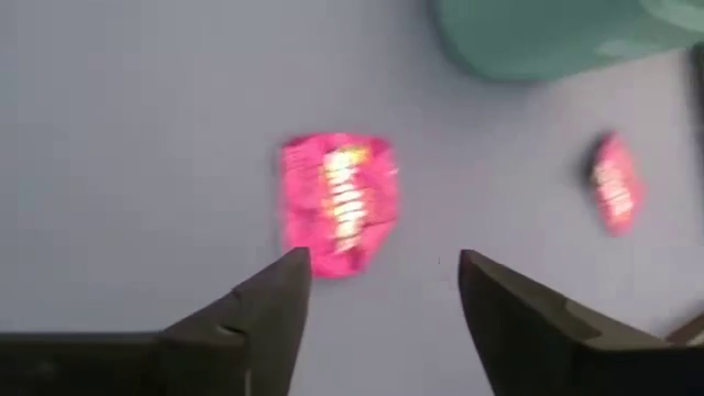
Query: Which sits further from the lens, point (120,171) or point (620,128)? Answer in a sentence.
Result: From the camera's viewpoint, the farther of point (620,128) and point (120,171) is point (620,128).
Query: Please tell me the depth of point (502,199) as seen from the camera. Answer in a sentence.
Result: Measured from the camera, point (502,199) is 26.5cm away.
Query: Farther one, point (253,310) or point (124,341)? Answer in a sentence.
Result: Of point (253,310) and point (124,341), the one farther from the camera is point (253,310).
Query: What's the depth of point (466,350) in this frame? Answer in a sentence.
Result: The distance from the camera to point (466,350) comes out to 23.9cm.
Query: What's the distance from my viewpoint to point (428,17)? Answer in a sentence.
Result: The depth of point (428,17) is 24.7cm.
